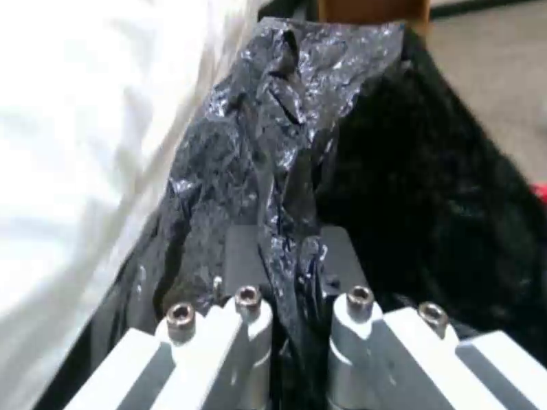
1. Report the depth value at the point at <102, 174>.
29.0 centimeters
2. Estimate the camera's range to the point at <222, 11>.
54.5 centimeters
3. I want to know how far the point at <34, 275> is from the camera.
22.9 centimeters
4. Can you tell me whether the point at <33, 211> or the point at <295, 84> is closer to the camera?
the point at <295, 84>
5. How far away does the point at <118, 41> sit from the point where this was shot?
32.7 centimeters
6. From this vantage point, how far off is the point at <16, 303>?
21.9 centimeters
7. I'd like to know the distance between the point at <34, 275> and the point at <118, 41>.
18.9 centimeters
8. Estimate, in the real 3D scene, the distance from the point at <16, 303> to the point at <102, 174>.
10.4 centimeters
